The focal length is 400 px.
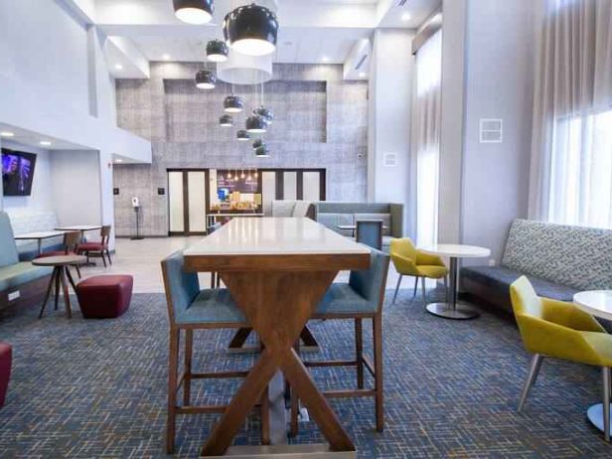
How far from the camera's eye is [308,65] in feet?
42.1

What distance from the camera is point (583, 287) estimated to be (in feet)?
12.7

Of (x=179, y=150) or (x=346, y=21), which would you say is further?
(x=179, y=150)

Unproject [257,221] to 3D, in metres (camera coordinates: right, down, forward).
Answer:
(-0.44, -0.08, 3.64)

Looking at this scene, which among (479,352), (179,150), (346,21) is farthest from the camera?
(179,150)

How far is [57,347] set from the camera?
3.64 metres

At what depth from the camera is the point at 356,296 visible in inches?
93.5

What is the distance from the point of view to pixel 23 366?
3.23 meters

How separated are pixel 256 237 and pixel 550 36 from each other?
4548 millimetres

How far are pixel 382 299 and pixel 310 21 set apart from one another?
818cm

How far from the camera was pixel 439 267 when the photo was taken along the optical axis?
4.90 meters

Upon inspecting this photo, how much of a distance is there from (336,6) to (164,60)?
6160mm

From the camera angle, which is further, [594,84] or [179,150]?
[179,150]

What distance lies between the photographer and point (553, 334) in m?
2.38

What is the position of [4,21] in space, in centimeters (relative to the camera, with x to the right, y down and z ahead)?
(-466, -322, 608)

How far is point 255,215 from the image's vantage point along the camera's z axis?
460 inches

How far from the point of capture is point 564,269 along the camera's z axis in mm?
4171

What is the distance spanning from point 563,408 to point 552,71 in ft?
12.5

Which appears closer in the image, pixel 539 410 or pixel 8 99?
pixel 539 410

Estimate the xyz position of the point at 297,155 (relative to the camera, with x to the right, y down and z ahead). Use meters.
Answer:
(-0.28, -2.37, 12.88)

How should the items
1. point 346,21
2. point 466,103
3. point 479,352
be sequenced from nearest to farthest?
point 479,352 → point 466,103 → point 346,21

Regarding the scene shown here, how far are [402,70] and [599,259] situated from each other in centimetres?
656

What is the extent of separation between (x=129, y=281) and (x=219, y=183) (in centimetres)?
855
